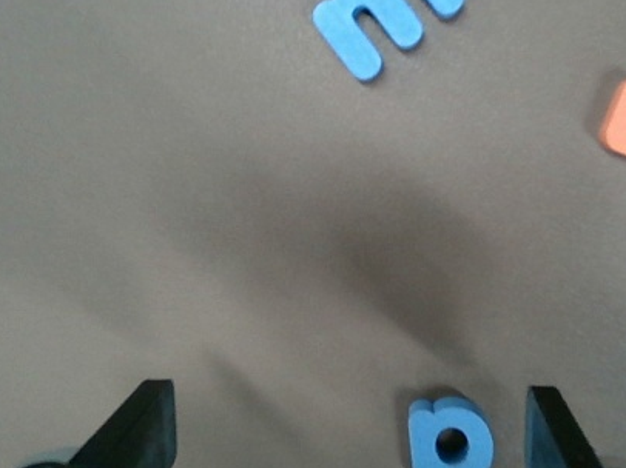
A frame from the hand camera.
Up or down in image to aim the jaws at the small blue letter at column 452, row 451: down
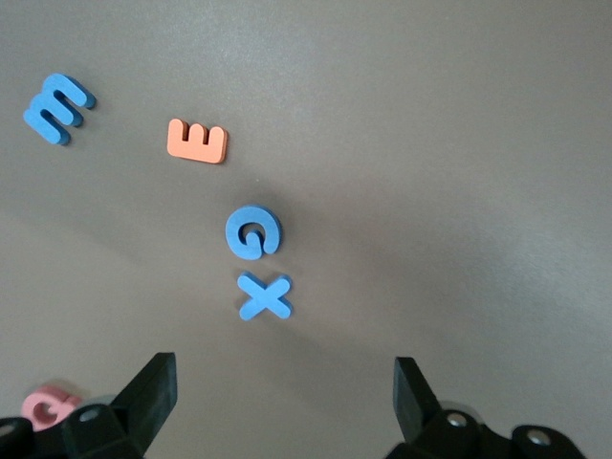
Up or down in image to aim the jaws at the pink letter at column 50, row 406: down
